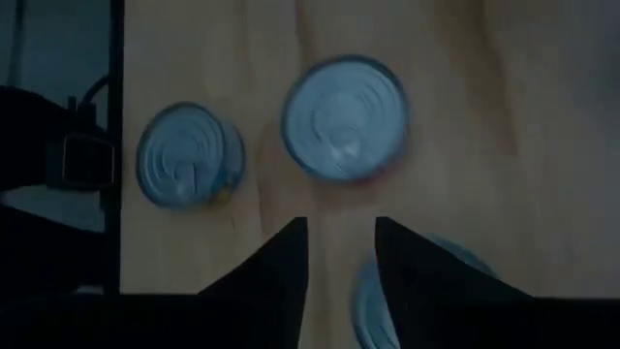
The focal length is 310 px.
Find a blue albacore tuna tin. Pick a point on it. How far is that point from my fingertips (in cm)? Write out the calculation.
Where the fingertips would meet: at (342, 229), depth ≈ 10.9 cm
Blue albacore tuna tin: at (190, 163), depth ≈ 24.2 cm
Ahead = object depth − fingertip depth = 24.2 − 10.9 = 13.3 cm
Right of the fingertips ≈ -10.4 cm
Down from the fingertips ≈ -2.9 cm
Total distance = √(ahead² + right² + down²) = √(13.3² + (-10.4)² + (-2.9)²) = 17.1 cm
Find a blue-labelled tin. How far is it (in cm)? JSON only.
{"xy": [375, 333], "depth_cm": 17.9}
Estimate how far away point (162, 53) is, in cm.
31.3
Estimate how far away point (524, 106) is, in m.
0.20
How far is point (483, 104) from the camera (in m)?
0.21
